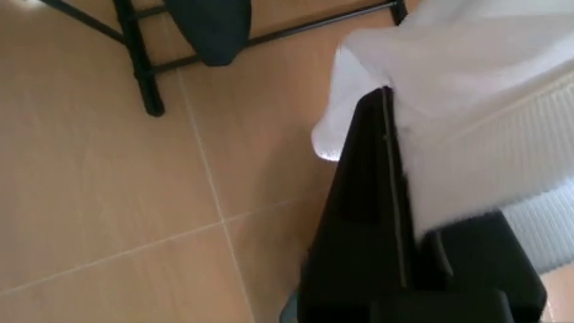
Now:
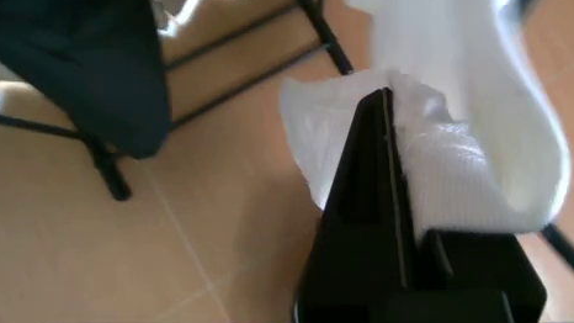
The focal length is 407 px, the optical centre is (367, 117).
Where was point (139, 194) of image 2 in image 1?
[172, 113]
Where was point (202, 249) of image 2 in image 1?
[223, 183]
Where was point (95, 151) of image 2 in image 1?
[137, 60]
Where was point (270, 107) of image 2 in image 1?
[320, 55]
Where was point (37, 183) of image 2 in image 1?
[76, 80]
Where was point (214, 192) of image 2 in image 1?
[246, 129]
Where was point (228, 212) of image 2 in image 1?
[256, 152]
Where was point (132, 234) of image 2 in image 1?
[158, 152]
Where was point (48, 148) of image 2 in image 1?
[93, 48]
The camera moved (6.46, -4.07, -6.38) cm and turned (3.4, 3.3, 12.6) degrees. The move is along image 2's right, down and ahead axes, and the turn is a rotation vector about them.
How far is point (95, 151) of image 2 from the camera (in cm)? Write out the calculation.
Same point in image 1: (137, 60)
Lens distortion: small
With the camera's turn undone = (137, 60) rotated by (-3.4, -3.3, -12.6) degrees = (101, 138)
Disparity in y = 138 - 151 = -13 px
Pixels from centre = 138 - 117 = 21 px
Depth = (focal length · move down - pixels from centre · move ahead) / disparity = (407 · (-4.07) - 21 · (-6.38)) / (-13) = (-1656.49 - (-133.98)) / (-13) = -1522.51 / (-13) = 117.1 cm
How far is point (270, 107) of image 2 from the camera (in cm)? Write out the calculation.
Same point in image 1: (320, 55)
Lens distortion: small
With the camera's turn undone = (320, 55) rotated by (-3.4, -3.3, -12.6) degrees = (287, 93)
Disparity in x = 287 - 270 = 17 px
Pixels from centre = 287 - 367 = -80 px
Depth = (focal length · move right - pixels from centre · move ahead) / disparity = (407 · 6.46 - (-80) · (-6.38)) / 17 = (2629.22 - 510.4) / 17 = 2118.82 / 17 = 124.6 cm
